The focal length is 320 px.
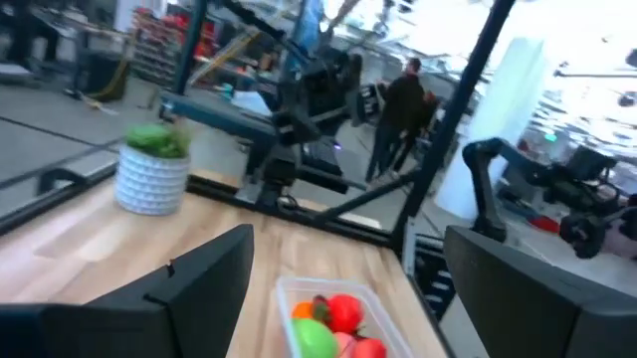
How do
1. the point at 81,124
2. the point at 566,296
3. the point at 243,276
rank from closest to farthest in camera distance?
the point at 566,296
the point at 243,276
the point at 81,124

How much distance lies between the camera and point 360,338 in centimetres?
45.1

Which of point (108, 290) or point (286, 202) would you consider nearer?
point (108, 290)

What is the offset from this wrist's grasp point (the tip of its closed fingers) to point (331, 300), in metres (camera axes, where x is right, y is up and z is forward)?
(0.006, -0.158, 0.370)

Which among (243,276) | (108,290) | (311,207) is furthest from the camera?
(311,207)

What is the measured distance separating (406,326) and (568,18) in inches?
154.17

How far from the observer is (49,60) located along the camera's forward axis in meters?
3.46

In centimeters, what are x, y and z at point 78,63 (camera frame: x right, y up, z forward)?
(-257.1, 126.4, 336.8)

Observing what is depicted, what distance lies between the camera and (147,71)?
3959mm

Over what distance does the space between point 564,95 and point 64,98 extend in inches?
201.97

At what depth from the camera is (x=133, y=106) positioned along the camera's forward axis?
3.72 m

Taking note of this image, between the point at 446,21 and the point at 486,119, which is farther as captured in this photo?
the point at 446,21

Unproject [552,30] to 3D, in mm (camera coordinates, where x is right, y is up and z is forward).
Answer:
(2298, 1511, 3158)

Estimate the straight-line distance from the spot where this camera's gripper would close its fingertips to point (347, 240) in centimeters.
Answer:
62.4

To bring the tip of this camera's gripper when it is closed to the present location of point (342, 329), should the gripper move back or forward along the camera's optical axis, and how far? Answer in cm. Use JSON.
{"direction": "forward", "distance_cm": 34.5}

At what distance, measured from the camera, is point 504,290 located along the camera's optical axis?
0.252 feet

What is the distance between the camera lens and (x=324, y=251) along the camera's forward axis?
64.9cm

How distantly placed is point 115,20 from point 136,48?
34.1 centimetres

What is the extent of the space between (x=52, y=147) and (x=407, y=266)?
2.81 metres

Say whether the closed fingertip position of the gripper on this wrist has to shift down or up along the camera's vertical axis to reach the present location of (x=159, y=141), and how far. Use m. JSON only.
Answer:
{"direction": "up", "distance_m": 0.096}

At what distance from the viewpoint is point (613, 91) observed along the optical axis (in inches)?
121.42

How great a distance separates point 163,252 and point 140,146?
21.9 cm

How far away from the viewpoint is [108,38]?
3.70 meters

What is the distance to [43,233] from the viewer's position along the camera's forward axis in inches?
17.69

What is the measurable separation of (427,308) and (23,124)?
329.1 centimetres

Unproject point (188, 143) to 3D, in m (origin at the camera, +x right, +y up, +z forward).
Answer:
(-0.266, 0.078, 0.644)

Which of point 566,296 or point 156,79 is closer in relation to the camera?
point 566,296
